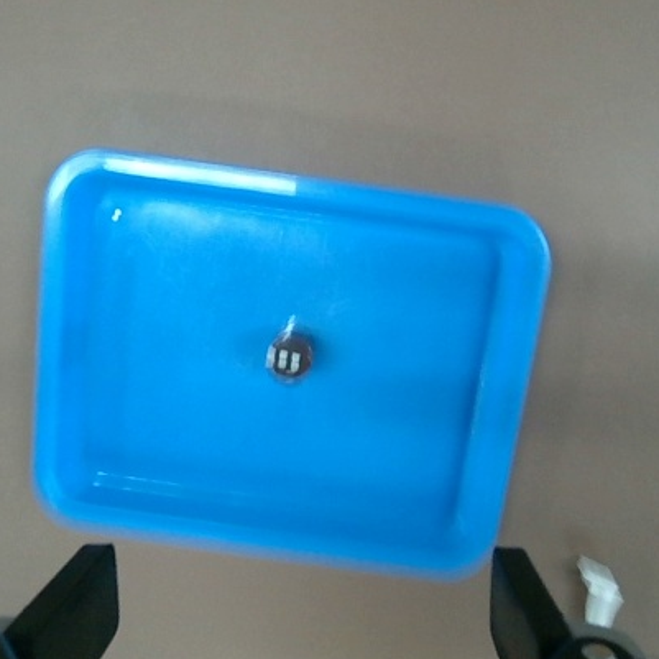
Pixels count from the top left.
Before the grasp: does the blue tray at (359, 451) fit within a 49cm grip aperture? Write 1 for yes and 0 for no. 1
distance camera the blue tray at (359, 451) It's 18.5in away.
